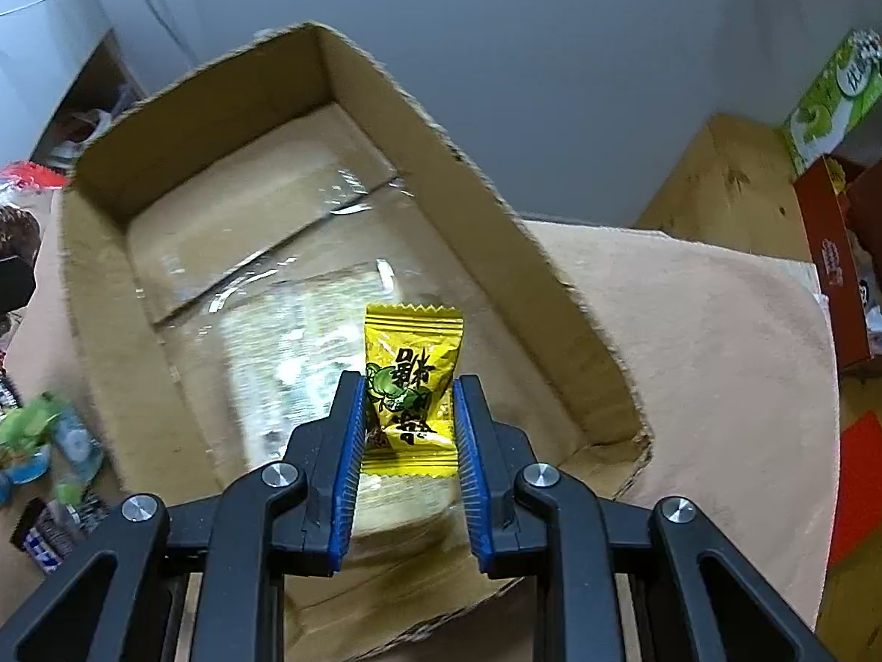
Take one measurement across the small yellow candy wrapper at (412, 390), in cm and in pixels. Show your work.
True span: about 2.2 cm
Opposite edges: (364, 389), (451, 391)
Span in the image = sqrt((451 - 364)^2 + (391 - 389)^2) = 87 px
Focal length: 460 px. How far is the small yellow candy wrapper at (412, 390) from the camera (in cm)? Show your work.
Depth = focal length * true span / span in the image = 460 * 2.2 / 87 = 11.6 cm
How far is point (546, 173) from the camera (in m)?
0.797
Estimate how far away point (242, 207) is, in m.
0.237
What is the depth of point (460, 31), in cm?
54.4
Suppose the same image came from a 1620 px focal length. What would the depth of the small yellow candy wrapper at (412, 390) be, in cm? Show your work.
Depth = focal length * true span / span in the image = 1620 * 2.2 / 87 = 41.0 cm
